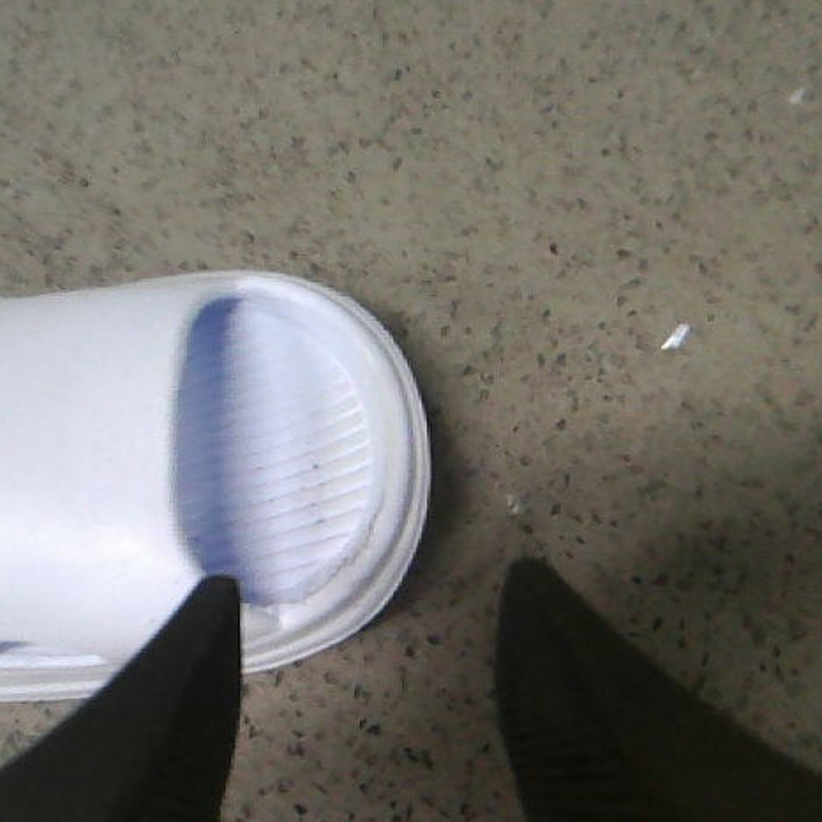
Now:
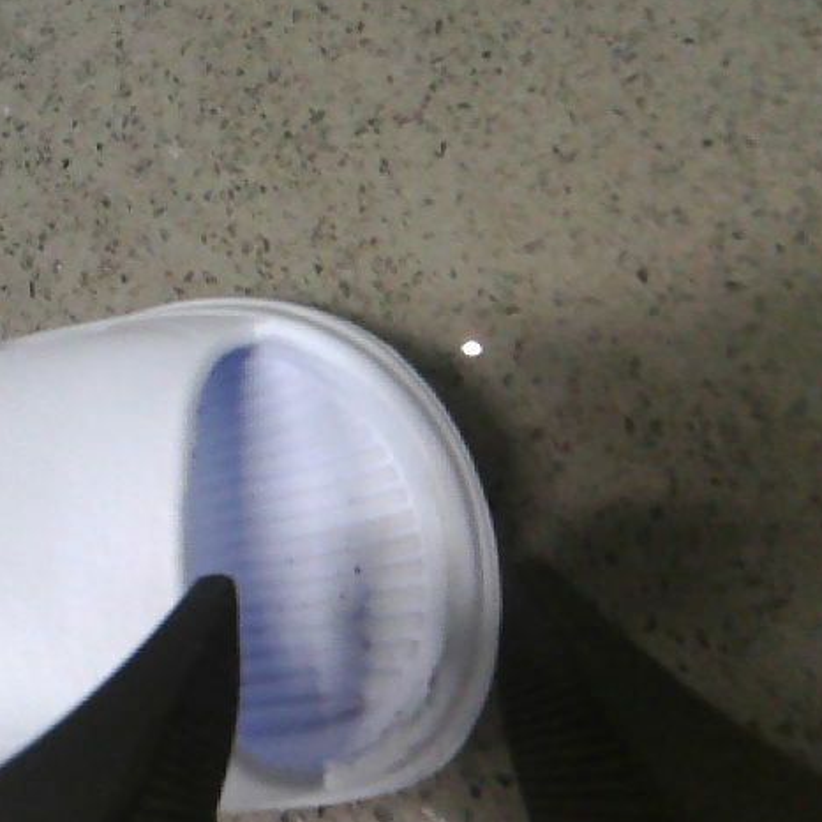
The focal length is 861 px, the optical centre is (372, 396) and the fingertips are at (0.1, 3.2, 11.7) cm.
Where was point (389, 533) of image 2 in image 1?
[342, 433]
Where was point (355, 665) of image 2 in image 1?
[310, 535]
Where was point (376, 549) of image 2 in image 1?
[331, 448]
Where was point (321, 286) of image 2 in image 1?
[295, 268]
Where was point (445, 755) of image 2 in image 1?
[382, 600]
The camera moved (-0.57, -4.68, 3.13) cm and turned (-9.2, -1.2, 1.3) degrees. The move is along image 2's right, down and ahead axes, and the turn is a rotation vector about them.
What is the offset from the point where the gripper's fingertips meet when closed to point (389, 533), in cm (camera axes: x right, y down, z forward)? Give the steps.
Match in image 1: (342, 433)
Lens distortion: small
Corrected for the turn = (342, 433) rotated by (9.2, 1.2, -1.3) degrees = (359, 295)
Parallax in y = 295 - 533 = -238 px
Pixels from centre = 295 - 396 = -101 px
Depth = (focal length * move down - pixels from centre * move ahead) / parallax = (861 * (-4.68) - (-101) * 3.13) / (-238) = (-4029.48 - (-316.13)) / (-238) = -3713.35 / (-238) = 15.6 cm
Right of the camera = (x - centre x) * depth / focal length = (389 - 372) * 15.6 / 861 = 0.3 cm
Down from the camera = (y - centre y) * depth / focal length = (533 - 396) * 15.6 / 861 = 2.5 cm
Offset = (right, down, depth) - fingertips = (0.3, 2.5, 15.6) - (0.1, 3.2, 11.7) = (0.2, -0.7, 3.9) cm
Would the fingertips close on that exact spot? no
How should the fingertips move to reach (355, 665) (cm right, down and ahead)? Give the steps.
Match in image 1: (310, 535)
Lens distortion: small
Corrected for the turn = (310, 535) rotated by (9.2, 1.2, -1.3) degrees = (330, 397)
Parallax in y = 397 - 665 = -268 px
Pixels from centre = 397 - 396 = 1 px
Depth = (focal length * move down - pixels from centre * move ahead) / parallax = (861 * (-4.68) - 1 * 3.13) / (-268) = (-4029.48 - 3.13) / (-268) = -4032.61 / (-268) = 15.0 cm
Right of the camera = (x - centre x) * depth / focal length = (355 - 372) * 15.0 / 861 = -0.3 cm
Down from the camera = (y - centre y) * depth / focal length = (665 - 396) * 15.0 / 861 = 4.7 cm
Offset = (right, down, depth) - fingertips = (-0.3, 4.7, 15.0) - (0.1, 3.2, 11.7) = (-0.4, 1.5, 3.3) cm
Would the fingertips close on that exact spot? no
